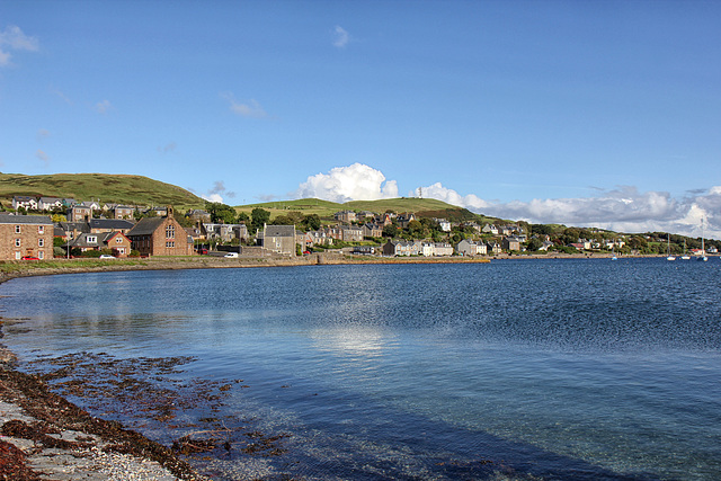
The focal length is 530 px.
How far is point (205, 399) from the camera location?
15.0 metres

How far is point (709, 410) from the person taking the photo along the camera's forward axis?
1405cm

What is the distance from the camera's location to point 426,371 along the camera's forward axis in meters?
18.8

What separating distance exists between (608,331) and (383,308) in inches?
667

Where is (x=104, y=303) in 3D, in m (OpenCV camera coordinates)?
(-20.51, 5.05, 42.22)

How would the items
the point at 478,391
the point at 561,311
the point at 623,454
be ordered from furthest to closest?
the point at 561,311 > the point at 478,391 > the point at 623,454

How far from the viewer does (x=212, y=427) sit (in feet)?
41.0

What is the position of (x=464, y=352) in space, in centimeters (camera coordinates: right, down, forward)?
(443, 475, 2245)

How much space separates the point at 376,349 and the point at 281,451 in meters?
12.1

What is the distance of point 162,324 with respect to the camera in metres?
31.2

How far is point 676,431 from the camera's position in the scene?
12.5 meters

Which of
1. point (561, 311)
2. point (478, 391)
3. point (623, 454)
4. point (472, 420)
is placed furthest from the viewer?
point (561, 311)

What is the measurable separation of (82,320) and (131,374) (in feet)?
56.0

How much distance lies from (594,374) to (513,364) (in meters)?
2.85

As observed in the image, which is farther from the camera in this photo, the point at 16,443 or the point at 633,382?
the point at 633,382

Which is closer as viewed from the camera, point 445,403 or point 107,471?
point 107,471

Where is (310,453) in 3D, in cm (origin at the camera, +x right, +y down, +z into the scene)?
(-105, 447, 1108)

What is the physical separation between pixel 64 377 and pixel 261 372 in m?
6.32

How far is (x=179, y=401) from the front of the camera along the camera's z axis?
48.0ft

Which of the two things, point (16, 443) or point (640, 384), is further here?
point (640, 384)

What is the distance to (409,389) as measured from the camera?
16.3 m

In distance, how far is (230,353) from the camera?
872 inches

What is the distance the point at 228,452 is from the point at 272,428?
5.74ft
